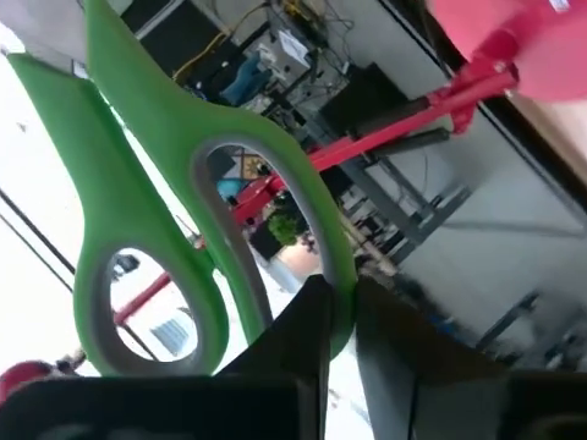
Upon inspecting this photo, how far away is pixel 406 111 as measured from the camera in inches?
10.09

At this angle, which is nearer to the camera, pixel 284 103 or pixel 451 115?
pixel 451 115

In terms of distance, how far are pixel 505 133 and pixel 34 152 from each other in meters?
3.85

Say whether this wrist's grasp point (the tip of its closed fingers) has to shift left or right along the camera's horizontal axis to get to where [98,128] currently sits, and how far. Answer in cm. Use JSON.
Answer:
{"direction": "left", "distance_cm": 5.6}

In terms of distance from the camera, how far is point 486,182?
260.7cm

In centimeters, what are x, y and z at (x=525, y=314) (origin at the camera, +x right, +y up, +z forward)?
(201.9, -82.5, 336.8)

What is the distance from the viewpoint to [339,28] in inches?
105.71

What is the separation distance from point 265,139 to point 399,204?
10.803 ft

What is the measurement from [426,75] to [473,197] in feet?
3.74

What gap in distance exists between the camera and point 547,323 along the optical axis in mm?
3226

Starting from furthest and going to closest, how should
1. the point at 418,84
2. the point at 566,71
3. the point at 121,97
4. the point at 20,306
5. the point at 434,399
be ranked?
the point at 20,306, the point at 418,84, the point at 566,71, the point at 121,97, the point at 434,399

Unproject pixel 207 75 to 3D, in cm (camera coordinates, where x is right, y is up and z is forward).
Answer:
(-84.9, 143.1, 393.3)

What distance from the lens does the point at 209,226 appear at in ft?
0.30

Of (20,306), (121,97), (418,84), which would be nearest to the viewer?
(121,97)

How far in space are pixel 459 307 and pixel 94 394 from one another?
5.00m

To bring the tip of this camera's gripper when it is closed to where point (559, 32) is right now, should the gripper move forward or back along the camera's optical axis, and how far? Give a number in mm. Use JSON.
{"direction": "forward", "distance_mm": 108}

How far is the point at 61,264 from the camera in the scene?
3294mm

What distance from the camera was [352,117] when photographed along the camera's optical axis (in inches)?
107.92

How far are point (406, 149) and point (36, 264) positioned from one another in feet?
12.26

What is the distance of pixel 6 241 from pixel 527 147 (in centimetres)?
385.7

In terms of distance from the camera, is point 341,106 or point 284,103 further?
point 284,103

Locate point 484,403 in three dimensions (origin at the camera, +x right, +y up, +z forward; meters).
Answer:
(0.021, -0.021, 0.043)

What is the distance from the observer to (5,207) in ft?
10.62

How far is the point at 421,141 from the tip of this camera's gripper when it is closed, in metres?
0.19

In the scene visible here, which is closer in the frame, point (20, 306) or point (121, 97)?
point (121, 97)

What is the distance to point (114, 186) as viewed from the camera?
87mm

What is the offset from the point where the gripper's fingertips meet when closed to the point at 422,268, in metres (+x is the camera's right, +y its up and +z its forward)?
(1.445, -0.525, 4.318)
